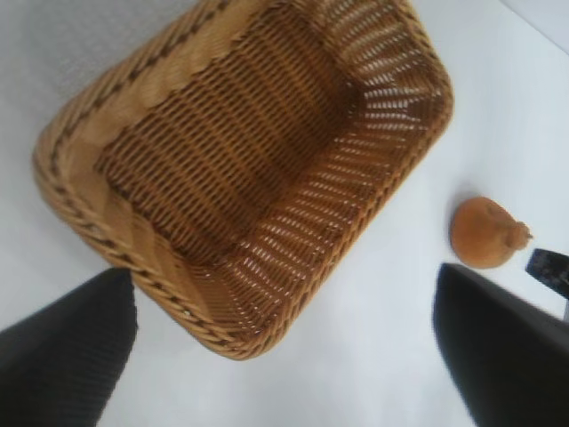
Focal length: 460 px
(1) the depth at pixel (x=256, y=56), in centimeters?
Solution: 36.3 cm
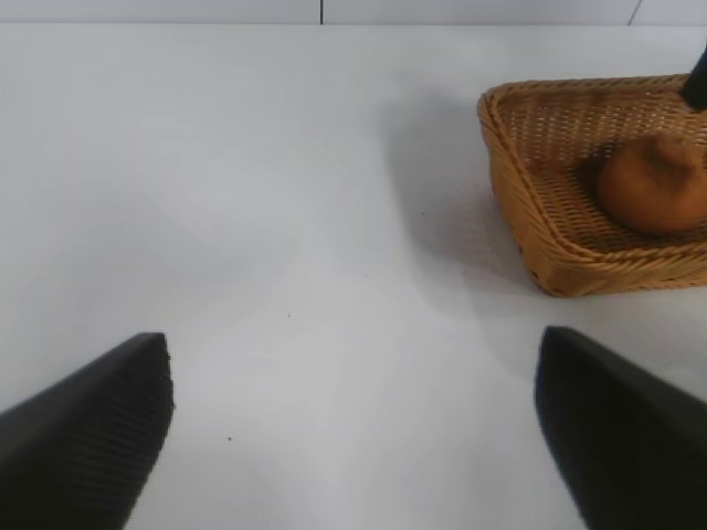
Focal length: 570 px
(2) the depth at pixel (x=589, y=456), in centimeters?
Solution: 10.2 cm
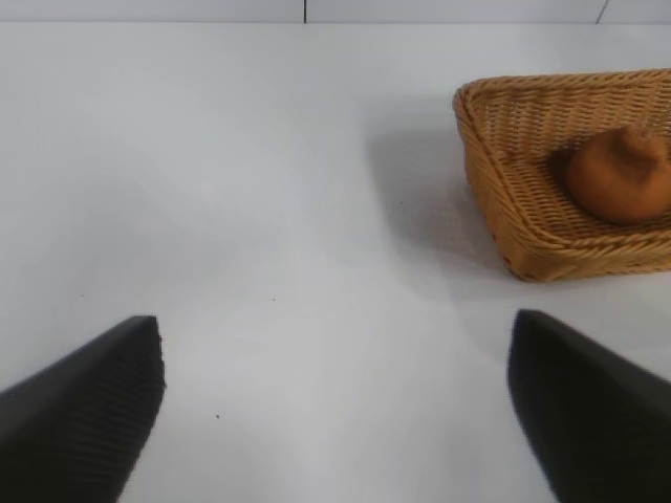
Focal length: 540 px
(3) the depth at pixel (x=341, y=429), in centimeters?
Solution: 36.4 cm
